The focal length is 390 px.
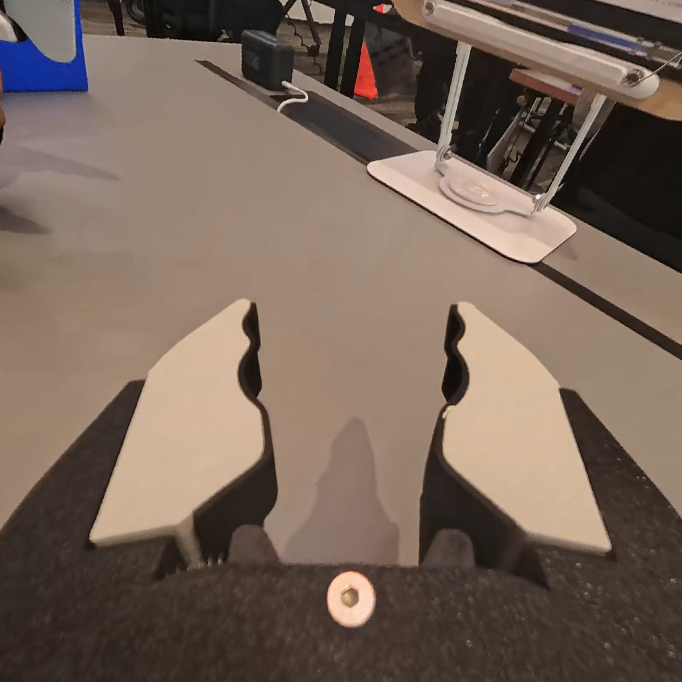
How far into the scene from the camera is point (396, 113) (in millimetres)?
3308

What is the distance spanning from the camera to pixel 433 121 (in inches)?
97.13

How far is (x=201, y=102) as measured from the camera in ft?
1.63

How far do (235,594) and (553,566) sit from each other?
0.04 m

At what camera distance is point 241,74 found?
2.019 ft

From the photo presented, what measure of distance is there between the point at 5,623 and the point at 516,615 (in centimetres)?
6.5

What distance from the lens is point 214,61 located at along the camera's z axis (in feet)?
2.09

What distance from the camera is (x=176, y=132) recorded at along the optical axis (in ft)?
1.38

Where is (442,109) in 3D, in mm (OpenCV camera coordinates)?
(642, -1456, 2364)

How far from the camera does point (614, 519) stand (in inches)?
2.45

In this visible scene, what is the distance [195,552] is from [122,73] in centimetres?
64.5

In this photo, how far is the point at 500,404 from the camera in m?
0.08

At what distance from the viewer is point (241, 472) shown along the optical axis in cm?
7.0

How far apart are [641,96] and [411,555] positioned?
1.196ft

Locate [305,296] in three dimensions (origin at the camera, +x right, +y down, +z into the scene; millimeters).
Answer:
(-25, -33, 277)

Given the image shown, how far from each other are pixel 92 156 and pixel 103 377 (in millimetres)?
258

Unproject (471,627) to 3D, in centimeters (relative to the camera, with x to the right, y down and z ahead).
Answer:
(1.6, 3.4, 4.7)
